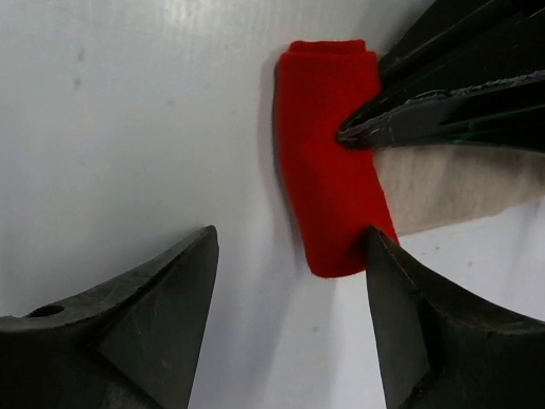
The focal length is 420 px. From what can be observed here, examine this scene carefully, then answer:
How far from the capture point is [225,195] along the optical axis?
0.503 feet

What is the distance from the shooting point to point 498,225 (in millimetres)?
228

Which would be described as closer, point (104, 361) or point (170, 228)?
point (104, 361)

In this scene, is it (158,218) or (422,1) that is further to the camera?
(422,1)

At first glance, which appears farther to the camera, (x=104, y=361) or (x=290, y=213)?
(x=290, y=213)

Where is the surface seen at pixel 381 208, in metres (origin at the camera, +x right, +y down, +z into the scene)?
(0.041, 0.001, 0.153)

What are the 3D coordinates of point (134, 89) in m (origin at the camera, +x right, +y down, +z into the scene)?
(-0.043, -0.036, 0.131)

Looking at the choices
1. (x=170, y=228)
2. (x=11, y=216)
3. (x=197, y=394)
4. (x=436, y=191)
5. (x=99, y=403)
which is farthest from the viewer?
(x=436, y=191)

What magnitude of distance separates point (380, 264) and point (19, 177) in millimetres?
107

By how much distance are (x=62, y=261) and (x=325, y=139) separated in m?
0.094

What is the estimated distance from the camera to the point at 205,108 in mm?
142

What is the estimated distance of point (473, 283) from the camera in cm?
23.1

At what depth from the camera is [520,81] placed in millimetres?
111

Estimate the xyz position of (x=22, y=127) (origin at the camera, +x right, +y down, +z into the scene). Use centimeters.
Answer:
(-7.1, -2.2, 12.2)

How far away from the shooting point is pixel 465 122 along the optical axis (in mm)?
144

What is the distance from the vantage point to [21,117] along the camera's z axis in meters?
0.121

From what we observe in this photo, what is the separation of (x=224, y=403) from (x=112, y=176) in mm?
106

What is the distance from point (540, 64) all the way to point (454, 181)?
96mm

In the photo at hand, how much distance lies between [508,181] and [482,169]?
0.025 metres

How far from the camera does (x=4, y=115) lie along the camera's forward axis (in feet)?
0.391

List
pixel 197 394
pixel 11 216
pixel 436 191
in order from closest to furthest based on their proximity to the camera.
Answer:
pixel 11 216 → pixel 197 394 → pixel 436 191

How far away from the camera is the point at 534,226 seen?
0.802 ft
